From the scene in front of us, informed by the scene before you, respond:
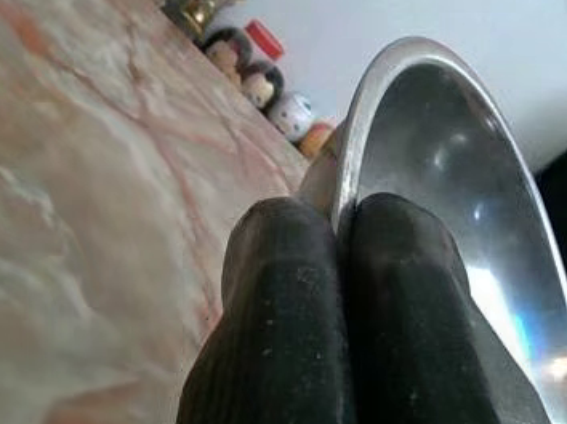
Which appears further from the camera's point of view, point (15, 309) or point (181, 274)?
point (181, 274)

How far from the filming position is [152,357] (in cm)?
33.6

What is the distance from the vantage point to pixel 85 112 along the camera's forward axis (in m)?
0.47

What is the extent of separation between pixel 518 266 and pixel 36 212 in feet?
0.80

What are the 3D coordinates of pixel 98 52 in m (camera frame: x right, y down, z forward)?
(-0.163, -0.142, 0.567)

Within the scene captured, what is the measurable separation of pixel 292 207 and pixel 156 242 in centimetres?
34.3

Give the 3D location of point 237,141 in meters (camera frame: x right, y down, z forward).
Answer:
(-0.050, -0.077, 0.700)

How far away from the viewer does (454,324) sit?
0.07m

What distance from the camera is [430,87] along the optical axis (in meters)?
0.18

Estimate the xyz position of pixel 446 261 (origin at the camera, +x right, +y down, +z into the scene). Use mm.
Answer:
(20, 6, 80)

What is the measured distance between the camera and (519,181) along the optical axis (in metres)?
0.22

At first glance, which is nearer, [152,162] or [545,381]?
[545,381]

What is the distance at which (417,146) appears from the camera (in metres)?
0.19

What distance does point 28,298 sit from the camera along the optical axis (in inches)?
11.57

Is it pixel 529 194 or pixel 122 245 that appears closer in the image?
pixel 529 194

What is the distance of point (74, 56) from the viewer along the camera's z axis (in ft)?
1.71

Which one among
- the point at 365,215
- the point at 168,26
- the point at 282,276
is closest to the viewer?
the point at 282,276

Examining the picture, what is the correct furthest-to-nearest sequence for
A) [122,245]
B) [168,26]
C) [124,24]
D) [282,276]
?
[168,26], [124,24], [122,245], [282,276]

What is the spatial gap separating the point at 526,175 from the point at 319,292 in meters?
0.17

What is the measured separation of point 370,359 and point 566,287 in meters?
0.19

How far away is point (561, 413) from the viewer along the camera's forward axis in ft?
0.75

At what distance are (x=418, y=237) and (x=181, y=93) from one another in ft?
1.98
